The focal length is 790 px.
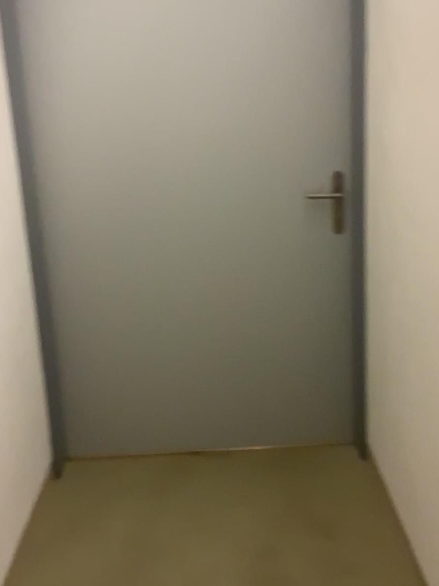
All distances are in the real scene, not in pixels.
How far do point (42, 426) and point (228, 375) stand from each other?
0.72 metres

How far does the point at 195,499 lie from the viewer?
2.79m

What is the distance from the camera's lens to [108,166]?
111 inches

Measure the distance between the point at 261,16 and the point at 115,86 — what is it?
0.56 meters

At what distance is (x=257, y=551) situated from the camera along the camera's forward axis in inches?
97.8

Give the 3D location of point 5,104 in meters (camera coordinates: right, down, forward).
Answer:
(-0.72, -0.63, 2.64)

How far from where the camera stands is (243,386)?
307 centimetres

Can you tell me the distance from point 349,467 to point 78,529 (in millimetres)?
1016

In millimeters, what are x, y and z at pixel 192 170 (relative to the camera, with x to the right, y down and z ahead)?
(-98, -442, 2828)

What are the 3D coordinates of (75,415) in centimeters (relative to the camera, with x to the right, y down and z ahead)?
(-56, 48, 308)

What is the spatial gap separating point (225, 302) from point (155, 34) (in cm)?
100

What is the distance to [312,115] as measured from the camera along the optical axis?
2770 mm

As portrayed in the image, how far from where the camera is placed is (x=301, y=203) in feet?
9.40

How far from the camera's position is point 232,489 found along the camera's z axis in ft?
9.37

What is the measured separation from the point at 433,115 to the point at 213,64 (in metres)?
1.06

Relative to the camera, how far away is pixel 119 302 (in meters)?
2.97

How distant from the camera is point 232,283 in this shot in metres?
2.95
